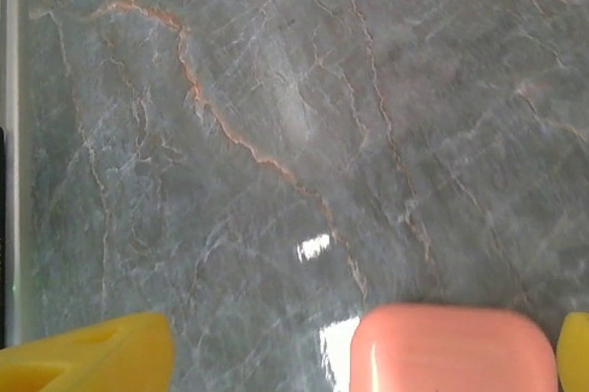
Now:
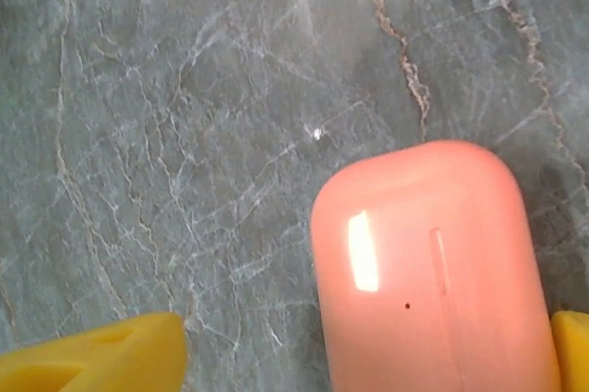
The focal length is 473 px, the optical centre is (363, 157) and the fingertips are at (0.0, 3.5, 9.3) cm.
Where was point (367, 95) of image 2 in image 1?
[326, 283]
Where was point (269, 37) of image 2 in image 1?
[258, 242]
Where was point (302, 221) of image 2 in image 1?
[289, 377]
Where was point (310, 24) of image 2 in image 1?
[285, 232]
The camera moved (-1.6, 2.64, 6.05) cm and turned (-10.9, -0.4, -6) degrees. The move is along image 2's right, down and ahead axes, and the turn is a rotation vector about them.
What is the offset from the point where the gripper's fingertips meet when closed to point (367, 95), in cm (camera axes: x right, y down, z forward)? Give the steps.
In image 1: (326, 283)
Lens distortion: small
Without the rotation = (326, 283) rotated by (10.9, 0.4, 6) degrees = (322, 186)
Disparity in y = 186 - 95 = 91 px
Pixels from centre = 186 - 157 = 29 px
Depth = (focal length * move down - pixels from centre * move ahead) / disparity = (473 * 2.64 - 29 * 6.05) / 91 = (1248.72 - 175.45) / 91 = 1073.27 / 91 = 11.8 cm
Right of the camera = (x - centre x) * depth / focal length = (367 - 363) * 11.8 / 473 = 0.1 cm
Down from the camera = (y - centre y) * depth / focal length = (95 - 157) * 11.8 / 473 = -1.5 cm
Offset = (right, down, depth) - fingertips = (0.1, -1.5, 11.8) - (0.0, 3.5, 9.3) = (0.1, -5.0, 2.5) cm
Between the fingers? no
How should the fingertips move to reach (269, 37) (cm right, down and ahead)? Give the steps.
In image 1: (258, 242)
Lens distortion: small
Without the rotation = (258, 242) rotated by (10.9, 0.4, 6) degrees = (259, 140)
Disparity in y = 140 - 37 = 103 px
Pixels from centre = 140 - 157 = -17 px
Depth = (focal length * move down - pixels from centre * move ahead) / disparity = (473 * 2.64 - (-17) * 6.05) / 103 = (1248.72 - (-102.85)) / 103 = 1351.57 / 103 = 13.1 cm
Right of the camera = (x - centre x) * depth / focal length = (269 - 363) * 13.1 / 473 = -2.6 cm
Down from the camera = (y - centre y) * depth / focal length = (37 - 157) * 13.1 / 473 = -3.3 cm
Offset = (right, down, depth) - fingertips = (-2.6, -3.3, 13.1) - (0.0, 3.5, 9.3) = (-2.6, -6.8, 3.8) cm
Between the fingers? no
